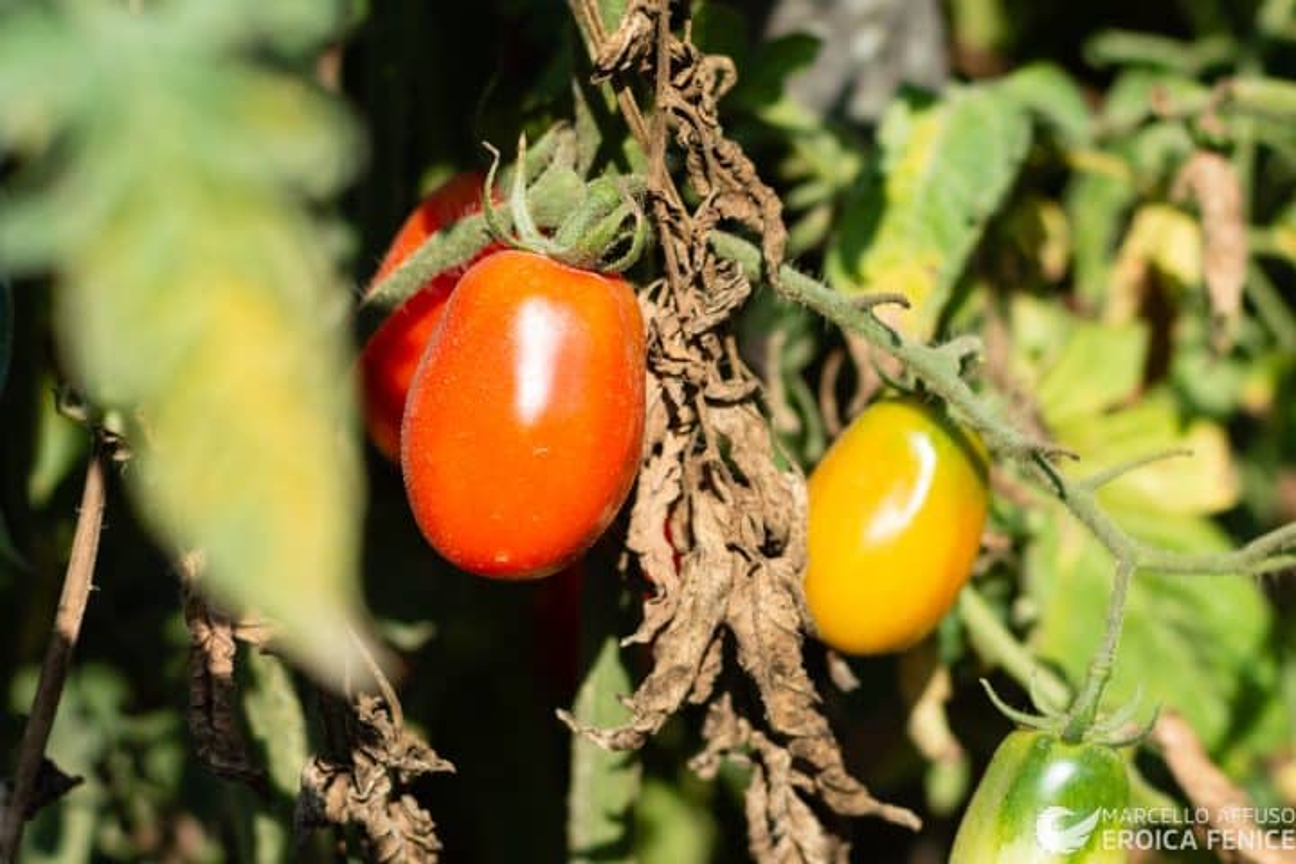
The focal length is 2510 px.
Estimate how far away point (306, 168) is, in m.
0.285
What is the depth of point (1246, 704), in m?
0.606
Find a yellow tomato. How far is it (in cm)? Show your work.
Position in the image: (893, 526)
Edges: (857, 652), (927, 405)
Apparent size = √((927 − 857)² + (652 − 405)²) = 257 px
Real size ≈ 5.1 cm
Depth = focal length × real size ÷ apparent size = 2510 × 5.1 ÷ 257 = 49.8 cm
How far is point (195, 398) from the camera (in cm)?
27.1
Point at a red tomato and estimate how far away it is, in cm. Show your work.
Position in the image: (524, 416)
Edges: (488, 575), (560, 265)
Apparent size = √((560 − 488)² + (575 − 265)²) = 318 px
Real size ≈ 5.5 cm
Depth = focal length × real size ÷ apparent size = 2510 × 5.5 ÷ 318 = 43.4 cm
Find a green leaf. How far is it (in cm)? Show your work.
Position in the image: (1160, 627)
Edges: (1030, 546), (1280, 704)
Apparent size = √((1280 − 1030)² + (704 − 546)²) = 296 px
Real size ≈ 7.1 cm
Depth = focal length × real size ÷ apparent size = 2510 × 7.1 ÷ 296 = 60.2 cm
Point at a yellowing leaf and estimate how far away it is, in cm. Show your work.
Position in the image: (929, 200)
Edges: (881, 314), (990, 89)
Apparent size = √((990 − 881)² + (314 − 89)²) = 250 px
Real size ≈ 5.7 cm
Depth = focal length × real size ÷ apparent size = 2510 × 5.7 ÷ 250 = 57.2 cm
